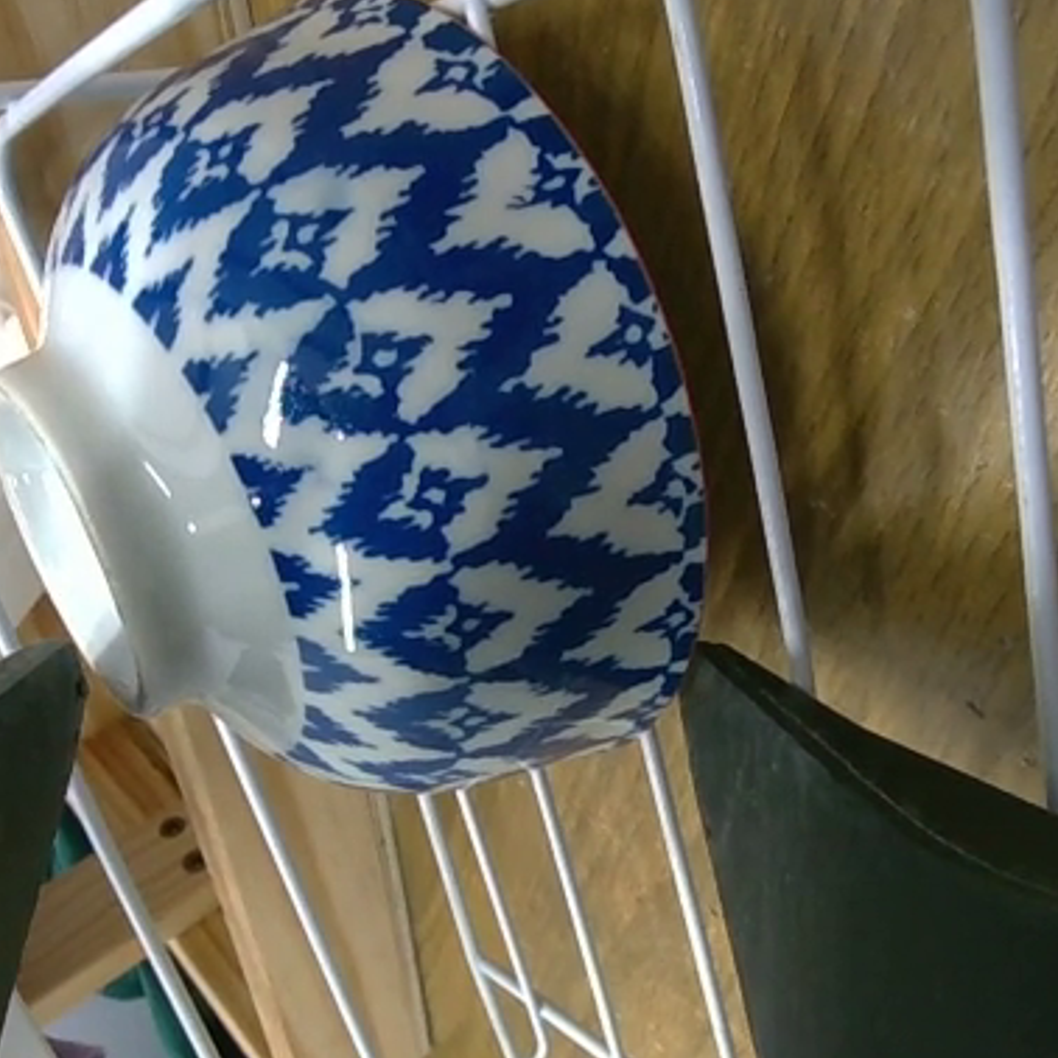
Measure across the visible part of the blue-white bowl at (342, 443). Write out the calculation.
Physical size ≈ 9.1 cm
Opposite edges: (201, 62), (479, 776)
Size in the image = √((479 − 201)² + (776 − 62)²) = 766 px
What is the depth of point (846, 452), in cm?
13.3
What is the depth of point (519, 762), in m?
0.137
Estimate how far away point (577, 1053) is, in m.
0.292
